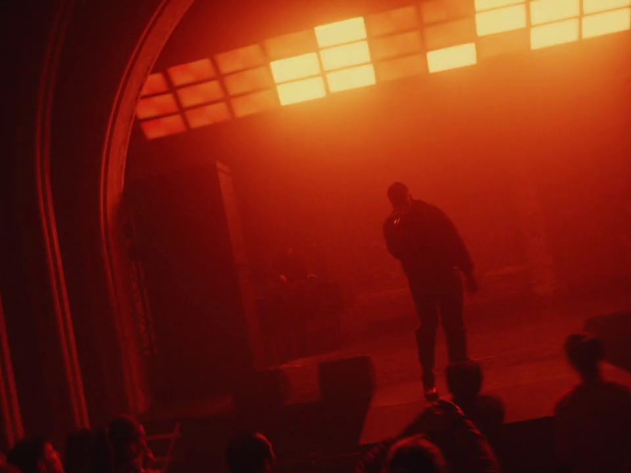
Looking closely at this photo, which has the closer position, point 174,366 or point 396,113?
point 174,366

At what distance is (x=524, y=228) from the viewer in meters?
11.2

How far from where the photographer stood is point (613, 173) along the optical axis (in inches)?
436

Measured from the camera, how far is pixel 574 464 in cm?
347

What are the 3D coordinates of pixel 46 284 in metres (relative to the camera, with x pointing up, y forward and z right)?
(-0.37, 6.31, -2.08)

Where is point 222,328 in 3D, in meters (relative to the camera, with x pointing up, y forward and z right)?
(-0.91, 8.03, -0.92)

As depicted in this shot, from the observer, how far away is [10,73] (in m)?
6.17

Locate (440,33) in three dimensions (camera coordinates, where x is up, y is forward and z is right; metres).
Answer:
(2.52, 10.05, 1.55)

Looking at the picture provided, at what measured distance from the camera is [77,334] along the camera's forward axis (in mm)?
6773

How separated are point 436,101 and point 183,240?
454 cm

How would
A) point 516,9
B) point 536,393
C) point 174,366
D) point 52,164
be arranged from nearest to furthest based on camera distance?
point 536,393 → point 52,164 → point 174,366 → point 516,9

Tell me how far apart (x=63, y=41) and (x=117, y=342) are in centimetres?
249

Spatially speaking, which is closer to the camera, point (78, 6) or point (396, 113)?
point (78, 6)

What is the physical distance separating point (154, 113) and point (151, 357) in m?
3.95

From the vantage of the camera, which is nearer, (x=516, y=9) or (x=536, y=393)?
(x=536, y=393)

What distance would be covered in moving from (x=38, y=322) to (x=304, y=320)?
437cm

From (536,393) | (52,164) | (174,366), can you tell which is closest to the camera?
(536,393)

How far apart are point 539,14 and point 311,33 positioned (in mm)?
2768

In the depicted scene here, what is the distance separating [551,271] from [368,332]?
265 cm

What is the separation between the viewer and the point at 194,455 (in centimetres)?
677

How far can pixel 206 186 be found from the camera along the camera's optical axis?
8.18 metres

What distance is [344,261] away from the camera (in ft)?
38.1

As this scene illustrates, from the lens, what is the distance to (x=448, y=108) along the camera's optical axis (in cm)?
1112
